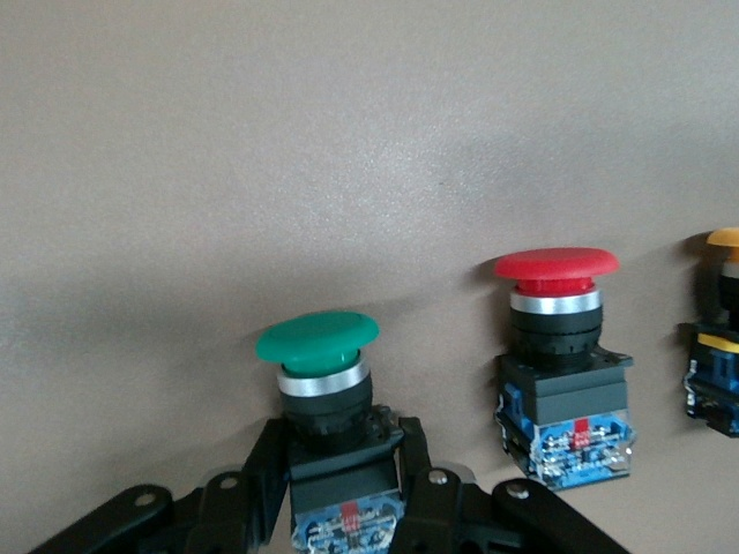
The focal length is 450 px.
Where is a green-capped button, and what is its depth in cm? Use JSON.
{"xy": [316, 341], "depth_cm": 12.8}
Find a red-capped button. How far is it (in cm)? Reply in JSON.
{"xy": [557, 267], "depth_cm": 13.6}
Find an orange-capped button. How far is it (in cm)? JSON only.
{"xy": [723, 241], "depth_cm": 16.0}
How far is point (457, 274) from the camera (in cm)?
16.1
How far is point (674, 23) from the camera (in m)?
0.165
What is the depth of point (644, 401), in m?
0.177
